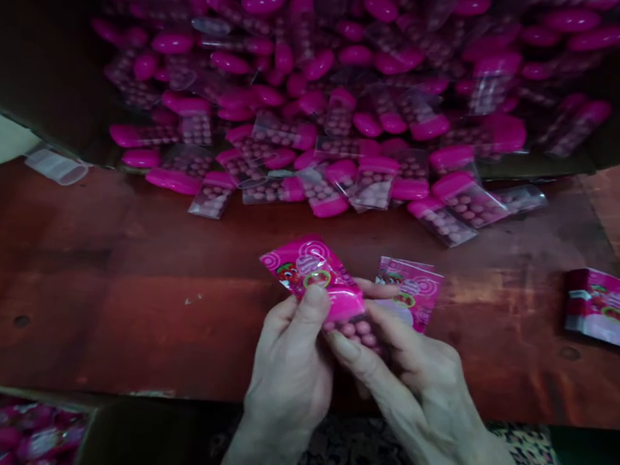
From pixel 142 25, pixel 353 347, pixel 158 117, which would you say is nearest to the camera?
pixel 353 347

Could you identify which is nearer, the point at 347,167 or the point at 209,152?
the point at 347,167

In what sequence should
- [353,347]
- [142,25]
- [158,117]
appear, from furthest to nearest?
[158,117] → [142,25] → [353,347]

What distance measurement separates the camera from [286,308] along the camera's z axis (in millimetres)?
197

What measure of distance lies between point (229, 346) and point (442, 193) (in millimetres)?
269

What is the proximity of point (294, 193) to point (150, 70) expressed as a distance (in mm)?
226

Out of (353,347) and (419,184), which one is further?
(419,184)

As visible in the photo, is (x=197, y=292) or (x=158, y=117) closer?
(x=197, y=292)

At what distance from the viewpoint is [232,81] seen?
0.911ft

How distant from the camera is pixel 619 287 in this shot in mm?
241

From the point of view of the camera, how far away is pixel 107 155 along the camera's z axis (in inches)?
11.51

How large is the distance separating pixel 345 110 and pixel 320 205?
0.468 ft

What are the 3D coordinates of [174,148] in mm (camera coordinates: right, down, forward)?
(-162, -135, 309)

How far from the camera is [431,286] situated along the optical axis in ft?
0.849

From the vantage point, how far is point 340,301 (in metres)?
0.188

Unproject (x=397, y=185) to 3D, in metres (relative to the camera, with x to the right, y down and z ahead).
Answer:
(0.089, -0.064, 0.271)

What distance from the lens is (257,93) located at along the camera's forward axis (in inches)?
10.59

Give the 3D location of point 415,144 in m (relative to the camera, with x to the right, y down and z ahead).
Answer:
(0.119, -0.133, 0.294)

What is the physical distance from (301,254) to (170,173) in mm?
206

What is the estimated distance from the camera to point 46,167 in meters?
0.313

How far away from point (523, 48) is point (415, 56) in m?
0.123

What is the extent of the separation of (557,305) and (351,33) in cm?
39.3

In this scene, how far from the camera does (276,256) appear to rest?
19.7 cm
